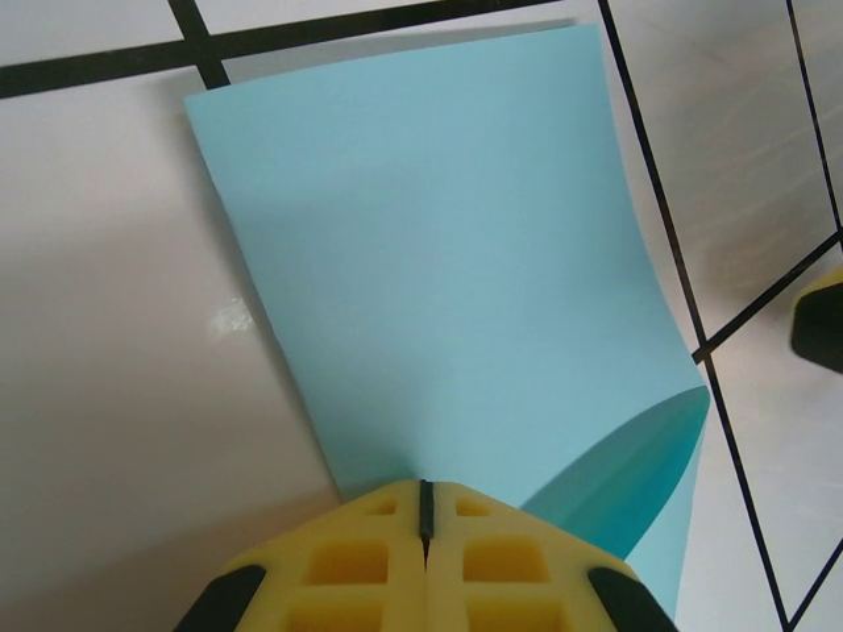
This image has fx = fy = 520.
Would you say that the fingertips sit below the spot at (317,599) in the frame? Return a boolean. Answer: false
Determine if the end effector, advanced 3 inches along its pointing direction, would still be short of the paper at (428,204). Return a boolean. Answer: false
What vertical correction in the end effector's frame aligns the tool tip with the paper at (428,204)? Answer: up by 1.9 inches
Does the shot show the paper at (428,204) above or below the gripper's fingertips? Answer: above
